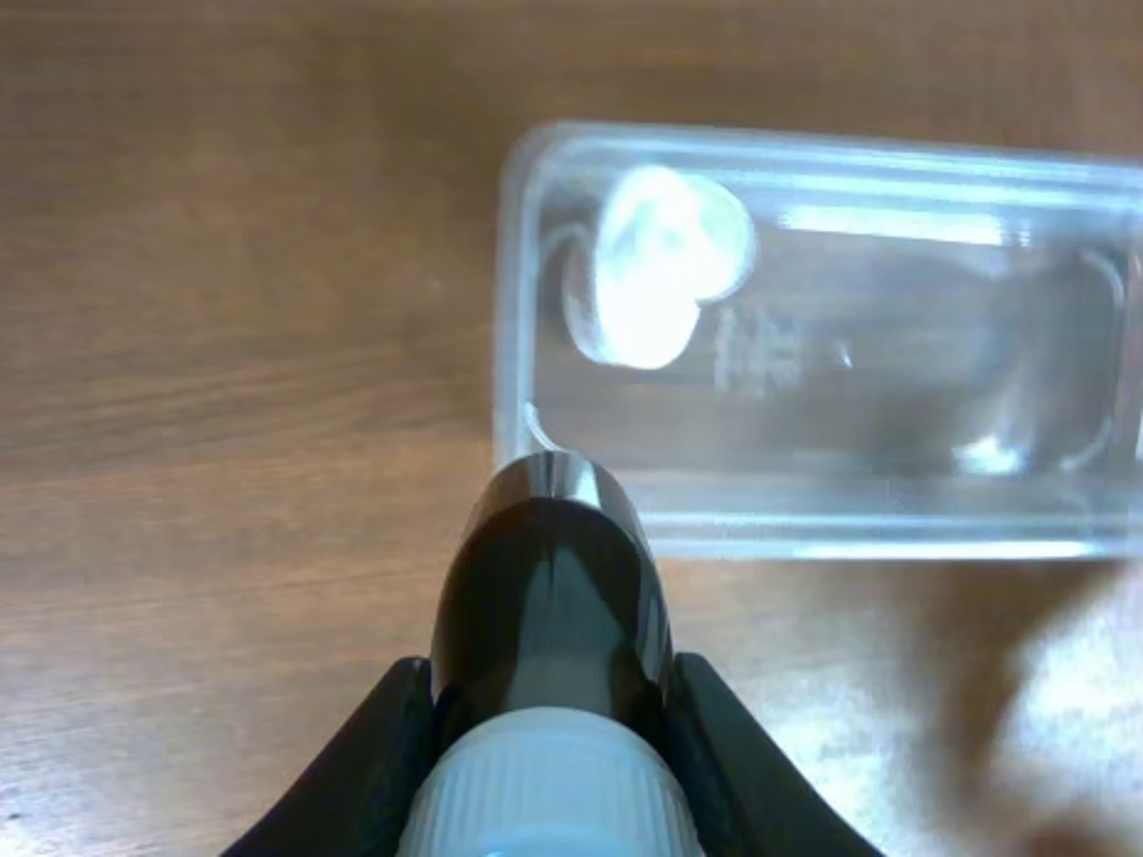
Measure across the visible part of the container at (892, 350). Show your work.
Actual span ≈ 18.9 cm
Edge pixels: (915, 557), (930, 148)
Span in pixels = √((930 − 915)² + (557 − 148)²) = 409 px
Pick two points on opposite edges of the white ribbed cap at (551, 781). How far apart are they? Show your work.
Actual span ≈ 2.3 cm
Edge pixels: (427, 781), (676, 781)
Span in pixels = 676 − 427 = 249 px
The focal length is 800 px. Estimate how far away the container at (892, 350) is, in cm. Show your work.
Distance from the camera = focal length × actual span / span in pixels = 800 × 18.9 / 409 = 37.0 cm
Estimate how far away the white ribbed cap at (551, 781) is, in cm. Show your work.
Distance from the camera = focal length × actual span / span in pixels = 800 × 2.3 / 249 = 7.4 cm
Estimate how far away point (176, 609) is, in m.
0.334
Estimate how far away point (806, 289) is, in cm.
35.8
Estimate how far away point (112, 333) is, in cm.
32.0
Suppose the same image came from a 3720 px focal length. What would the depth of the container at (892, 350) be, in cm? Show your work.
Distance from the camera = focal length × actual span / span in pixels = 3720 × 18.9 / 409 = 171.9 cm
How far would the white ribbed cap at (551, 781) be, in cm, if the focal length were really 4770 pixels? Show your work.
Distance from the camera = focal length × actual span / span in pixels = 4770 × 2.3 / 249 = 44.1 cm
